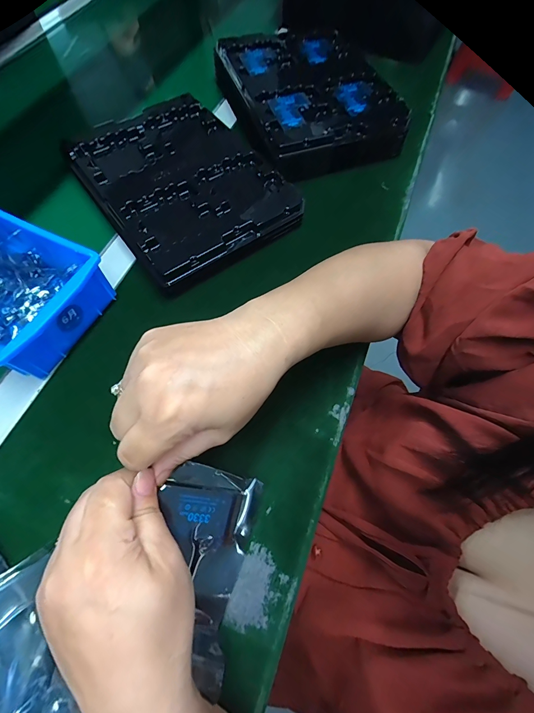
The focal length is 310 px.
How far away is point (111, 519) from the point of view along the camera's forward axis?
15.4cm

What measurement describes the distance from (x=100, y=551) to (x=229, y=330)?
125 millimetres

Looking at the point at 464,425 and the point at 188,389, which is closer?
the point at 188,389

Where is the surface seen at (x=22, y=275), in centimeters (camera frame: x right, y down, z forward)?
(-27.8, -9.2, 35.5)

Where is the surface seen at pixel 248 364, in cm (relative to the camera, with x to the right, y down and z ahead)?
(-1.0, 0.4, 17.5)

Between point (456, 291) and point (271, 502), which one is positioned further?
point (271, 502)

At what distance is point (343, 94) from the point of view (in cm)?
46.4

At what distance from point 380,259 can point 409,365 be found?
0.104 meters

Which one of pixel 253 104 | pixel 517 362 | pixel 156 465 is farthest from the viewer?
pixel 253 104

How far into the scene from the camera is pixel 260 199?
1.419 ft

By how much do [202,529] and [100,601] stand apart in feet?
0.257

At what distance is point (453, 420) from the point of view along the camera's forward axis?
242mm

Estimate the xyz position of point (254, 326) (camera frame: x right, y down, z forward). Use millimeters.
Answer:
(-7, -18, 189)

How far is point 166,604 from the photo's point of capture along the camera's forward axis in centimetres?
14.6

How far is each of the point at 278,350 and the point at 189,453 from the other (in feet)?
0.270

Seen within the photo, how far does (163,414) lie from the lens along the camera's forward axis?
0.496 ft

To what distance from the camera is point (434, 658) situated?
183mm

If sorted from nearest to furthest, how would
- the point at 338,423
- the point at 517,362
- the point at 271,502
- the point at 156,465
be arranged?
the point at 156,465 → the point at 517,362 → the point at 271,502 → the point at 338,423

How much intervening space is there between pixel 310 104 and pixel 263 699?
25.91 inches

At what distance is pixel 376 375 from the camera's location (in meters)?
0.606

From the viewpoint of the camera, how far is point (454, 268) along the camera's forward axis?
0.261m

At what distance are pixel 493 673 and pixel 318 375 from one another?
236 millimetres

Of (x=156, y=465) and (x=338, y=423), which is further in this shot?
(x=338, y=423)
